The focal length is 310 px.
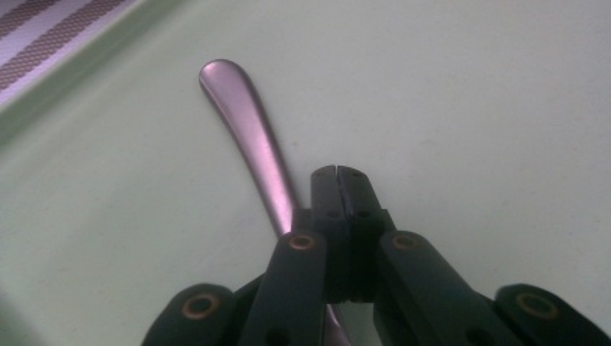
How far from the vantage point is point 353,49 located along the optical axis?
0.13 m

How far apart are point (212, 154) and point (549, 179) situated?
0.13 metres

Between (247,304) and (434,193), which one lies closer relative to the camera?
(247,304)

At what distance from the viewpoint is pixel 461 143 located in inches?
4.79

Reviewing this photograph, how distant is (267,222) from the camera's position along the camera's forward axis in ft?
0.36

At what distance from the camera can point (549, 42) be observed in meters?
0.14

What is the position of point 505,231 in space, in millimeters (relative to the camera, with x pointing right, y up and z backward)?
(73, -21, -112)

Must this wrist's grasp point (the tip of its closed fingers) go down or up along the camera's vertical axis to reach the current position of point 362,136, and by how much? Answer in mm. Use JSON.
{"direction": "up", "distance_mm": 21}

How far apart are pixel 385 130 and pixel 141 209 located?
0.10m

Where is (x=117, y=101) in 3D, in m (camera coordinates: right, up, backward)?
(-0.074, 0.028, -0.123)

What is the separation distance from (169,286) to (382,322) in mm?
71

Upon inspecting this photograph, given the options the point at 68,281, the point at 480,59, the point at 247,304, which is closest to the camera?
the point at 247,304

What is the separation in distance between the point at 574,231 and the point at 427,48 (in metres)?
0.09

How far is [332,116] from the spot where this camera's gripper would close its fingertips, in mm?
31

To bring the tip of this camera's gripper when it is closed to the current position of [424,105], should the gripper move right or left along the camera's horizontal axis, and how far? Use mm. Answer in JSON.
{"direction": "right", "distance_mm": 38}

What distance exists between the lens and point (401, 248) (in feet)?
0.23

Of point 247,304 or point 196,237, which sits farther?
point 196,237

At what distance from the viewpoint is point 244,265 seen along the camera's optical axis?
106 mm

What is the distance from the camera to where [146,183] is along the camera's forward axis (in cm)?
11.3

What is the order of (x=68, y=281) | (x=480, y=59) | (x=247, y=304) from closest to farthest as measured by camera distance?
1. (x=247, y=304)
2. (x=68, y=281)
3. (x=480, y=59)

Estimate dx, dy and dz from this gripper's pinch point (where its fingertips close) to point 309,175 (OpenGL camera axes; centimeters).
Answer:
(-0.9, 0.6, -0.2)

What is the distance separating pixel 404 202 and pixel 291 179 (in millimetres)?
42

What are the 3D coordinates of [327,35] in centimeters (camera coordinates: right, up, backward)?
(1.0, 5.9, -13.5)

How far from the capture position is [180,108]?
12.3 centimetres

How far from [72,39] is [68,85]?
0.104ft

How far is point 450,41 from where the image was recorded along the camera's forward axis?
0.446 feet
